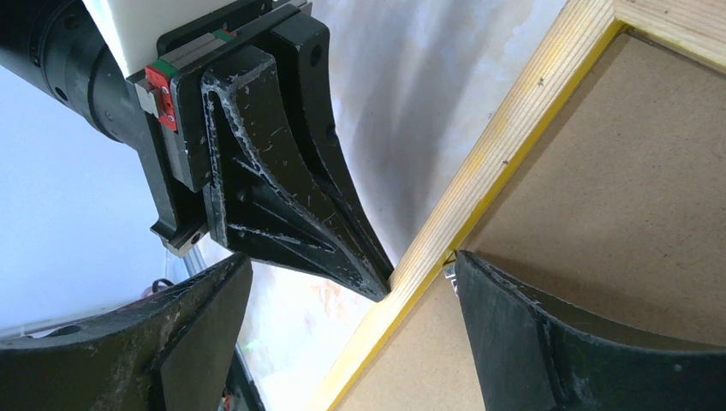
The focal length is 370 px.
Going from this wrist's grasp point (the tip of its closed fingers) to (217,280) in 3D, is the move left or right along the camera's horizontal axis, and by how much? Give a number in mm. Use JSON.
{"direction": "left", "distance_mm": 40}

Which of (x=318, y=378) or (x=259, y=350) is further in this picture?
(x=259, y=350)

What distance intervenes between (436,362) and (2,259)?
0.668m

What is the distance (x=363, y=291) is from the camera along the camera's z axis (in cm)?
17.9

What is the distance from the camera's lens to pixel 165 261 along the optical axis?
2.292ft

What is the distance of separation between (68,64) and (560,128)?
0.177 meters

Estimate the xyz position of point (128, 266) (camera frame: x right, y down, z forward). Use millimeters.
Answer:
(-425, 106, 665)

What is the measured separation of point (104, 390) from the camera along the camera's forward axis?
0.063m

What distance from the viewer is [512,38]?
13.5 centimetres

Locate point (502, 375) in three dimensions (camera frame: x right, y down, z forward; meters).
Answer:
(0.039, 0.046, 0.102)

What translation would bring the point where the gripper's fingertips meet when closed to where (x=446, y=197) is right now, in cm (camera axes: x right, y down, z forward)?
(3.6, -2.5, -0.5)

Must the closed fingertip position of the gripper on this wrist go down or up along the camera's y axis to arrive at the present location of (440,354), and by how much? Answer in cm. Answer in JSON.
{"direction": "down", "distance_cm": 4.6}

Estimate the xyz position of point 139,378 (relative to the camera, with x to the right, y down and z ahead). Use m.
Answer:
(-0.045, 0.034, 0.073)

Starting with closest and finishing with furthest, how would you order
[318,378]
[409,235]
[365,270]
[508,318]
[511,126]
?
1. [508,318]
2. [511,126]
3. [365,270]
4. [409,235]
5. [318,378]

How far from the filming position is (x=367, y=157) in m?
0.208

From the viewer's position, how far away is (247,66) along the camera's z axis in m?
0.106

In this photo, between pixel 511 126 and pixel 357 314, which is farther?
pixel 357 314

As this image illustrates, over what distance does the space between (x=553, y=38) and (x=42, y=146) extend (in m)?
0.593

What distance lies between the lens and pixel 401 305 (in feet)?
0.562

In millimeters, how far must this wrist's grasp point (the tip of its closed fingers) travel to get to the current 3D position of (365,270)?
18

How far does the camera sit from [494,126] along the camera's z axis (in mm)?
125

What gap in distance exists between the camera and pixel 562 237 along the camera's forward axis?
0.408ft

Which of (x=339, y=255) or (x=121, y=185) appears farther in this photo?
(x=121, y=185)

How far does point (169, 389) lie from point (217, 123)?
2.93 inches

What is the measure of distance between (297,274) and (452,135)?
7.05 inches

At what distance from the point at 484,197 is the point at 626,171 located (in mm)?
43

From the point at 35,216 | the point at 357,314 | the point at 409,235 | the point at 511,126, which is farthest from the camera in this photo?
the point at 35,216
